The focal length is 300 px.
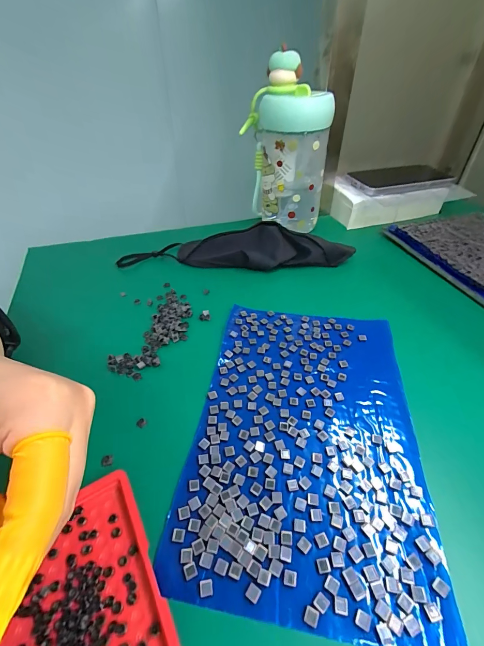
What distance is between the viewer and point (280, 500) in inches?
7.10

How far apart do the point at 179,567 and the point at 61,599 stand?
5.7 cm

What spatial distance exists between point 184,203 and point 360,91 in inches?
14.64

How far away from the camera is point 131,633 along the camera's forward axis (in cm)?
14.1

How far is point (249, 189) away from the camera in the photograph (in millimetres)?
576

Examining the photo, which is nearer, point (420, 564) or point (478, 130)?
point (420, 564)

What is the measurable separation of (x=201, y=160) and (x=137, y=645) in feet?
1.81

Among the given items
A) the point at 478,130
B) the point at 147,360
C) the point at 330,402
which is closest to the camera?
the point at 330,402

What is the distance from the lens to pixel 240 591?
0.496ft

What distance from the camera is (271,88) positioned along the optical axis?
0.34 meters

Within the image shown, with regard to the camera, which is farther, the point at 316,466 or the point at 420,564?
the point at 316,466

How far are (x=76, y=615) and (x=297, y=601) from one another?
0.10 m

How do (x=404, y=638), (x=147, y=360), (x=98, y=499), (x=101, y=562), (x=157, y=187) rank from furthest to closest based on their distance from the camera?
(x=157, y=187)
(x=147, y=360)
(x=98, y=499)
(x=101, y=562)
(x=404, y=638)

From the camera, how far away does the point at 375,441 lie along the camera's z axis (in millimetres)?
206

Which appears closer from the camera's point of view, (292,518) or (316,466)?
(292,518)

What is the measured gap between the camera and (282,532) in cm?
16.8

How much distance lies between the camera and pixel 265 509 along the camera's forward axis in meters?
0.18

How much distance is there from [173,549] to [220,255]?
291mm

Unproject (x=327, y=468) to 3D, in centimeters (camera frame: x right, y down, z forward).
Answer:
(5.4, 9.3, 19.4)

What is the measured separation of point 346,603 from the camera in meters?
0.15

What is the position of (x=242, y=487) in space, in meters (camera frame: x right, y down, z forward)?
(0.000, 0.101, 0.186)

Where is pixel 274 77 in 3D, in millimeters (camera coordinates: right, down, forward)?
(36, -275, 340)

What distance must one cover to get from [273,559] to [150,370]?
0.529 feet
